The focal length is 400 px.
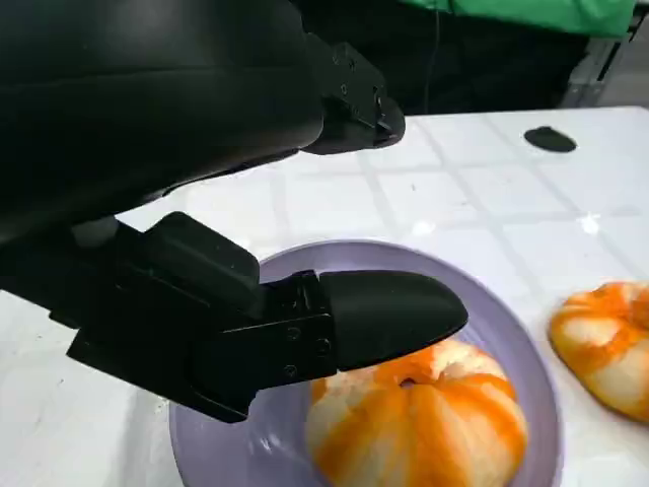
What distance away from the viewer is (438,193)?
1.245ft

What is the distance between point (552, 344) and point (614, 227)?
0.17 metres

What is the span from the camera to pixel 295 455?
199 millimetres

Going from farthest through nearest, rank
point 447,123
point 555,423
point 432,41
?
point 432,41, point 447,123, point 555,423

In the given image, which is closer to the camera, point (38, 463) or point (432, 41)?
point (38, 463)

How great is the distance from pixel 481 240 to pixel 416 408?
0.681 ft

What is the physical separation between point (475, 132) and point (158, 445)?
446 millimetres

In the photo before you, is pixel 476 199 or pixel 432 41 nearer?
pixel 476 199

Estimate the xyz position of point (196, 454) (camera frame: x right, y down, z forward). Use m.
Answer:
(-0.061, 0.096, 0.180)

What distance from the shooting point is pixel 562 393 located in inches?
9.09

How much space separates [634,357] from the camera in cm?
21.1

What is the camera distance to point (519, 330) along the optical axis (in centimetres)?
23.5

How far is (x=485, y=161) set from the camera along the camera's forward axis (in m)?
0.43

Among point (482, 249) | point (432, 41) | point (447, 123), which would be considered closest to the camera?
point (482, 249)

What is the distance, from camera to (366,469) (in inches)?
5.98

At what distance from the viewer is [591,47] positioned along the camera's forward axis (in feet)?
2.26

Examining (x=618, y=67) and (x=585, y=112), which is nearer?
(x=585, y=112)

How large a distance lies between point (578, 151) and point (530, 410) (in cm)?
35.8

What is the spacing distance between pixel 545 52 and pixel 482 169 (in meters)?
0.43

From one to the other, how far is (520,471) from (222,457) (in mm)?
142

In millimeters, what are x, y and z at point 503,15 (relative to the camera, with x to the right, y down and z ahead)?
(282, -375, 643)

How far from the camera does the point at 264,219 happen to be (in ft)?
1.12

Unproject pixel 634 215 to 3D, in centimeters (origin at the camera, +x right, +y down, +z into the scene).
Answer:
(28.2, -2.8, 36.7)
